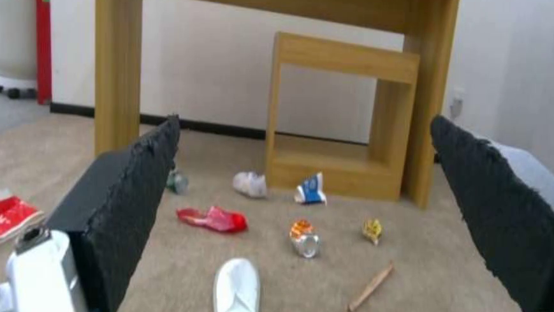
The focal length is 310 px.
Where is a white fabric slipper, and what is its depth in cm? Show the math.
Pixel: (237, 280)
Opposite edges: (213, 294), (259, 294)
Apparent size = 259 − 213 = 46 px
Physical size ≈ 10.2 cm
Distance = focal length × physical size / apparent size = 310 × 10.2 / 46 = 68.7 cm
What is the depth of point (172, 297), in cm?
68.1
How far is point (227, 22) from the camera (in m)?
1.757
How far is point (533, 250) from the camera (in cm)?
7.9
